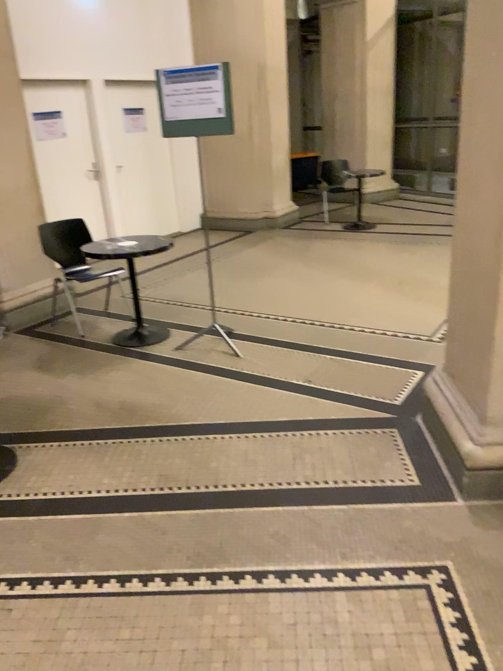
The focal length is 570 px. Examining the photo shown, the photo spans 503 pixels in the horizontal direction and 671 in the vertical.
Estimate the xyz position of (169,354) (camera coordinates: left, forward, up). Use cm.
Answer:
(57, 395, -13)

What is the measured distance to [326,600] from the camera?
74.6 inches

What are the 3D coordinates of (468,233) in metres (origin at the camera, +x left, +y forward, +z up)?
(-0.93, 2.42, 0.43)

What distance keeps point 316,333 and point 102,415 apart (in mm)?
1705

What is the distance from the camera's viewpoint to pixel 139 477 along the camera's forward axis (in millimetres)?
2632

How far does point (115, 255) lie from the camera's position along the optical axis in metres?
4.03

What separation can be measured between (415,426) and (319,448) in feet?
1.66

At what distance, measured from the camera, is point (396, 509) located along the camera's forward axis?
231 centimetres

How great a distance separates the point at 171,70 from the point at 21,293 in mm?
2234

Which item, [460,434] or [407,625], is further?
[460,434]

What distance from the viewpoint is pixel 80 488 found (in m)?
2.58

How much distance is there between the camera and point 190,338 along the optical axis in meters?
4.20

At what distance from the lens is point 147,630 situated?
1.83 metres

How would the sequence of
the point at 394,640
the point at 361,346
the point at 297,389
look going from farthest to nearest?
the point at 361,346
the point at 297,389
the point at 394,640

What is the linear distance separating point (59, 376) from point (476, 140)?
2.82m

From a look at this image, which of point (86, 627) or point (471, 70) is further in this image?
point (471, 70)

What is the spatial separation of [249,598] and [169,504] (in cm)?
63

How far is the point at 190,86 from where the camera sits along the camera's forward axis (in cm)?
351

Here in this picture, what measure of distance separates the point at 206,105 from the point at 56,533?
8.37ft

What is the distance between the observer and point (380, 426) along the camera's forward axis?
2.89 m

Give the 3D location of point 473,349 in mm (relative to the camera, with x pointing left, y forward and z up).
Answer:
(-951, 2430, -59)

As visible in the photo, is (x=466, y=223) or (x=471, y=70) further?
(x=466, y=223)

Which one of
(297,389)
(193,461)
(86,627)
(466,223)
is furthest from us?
(297,389)
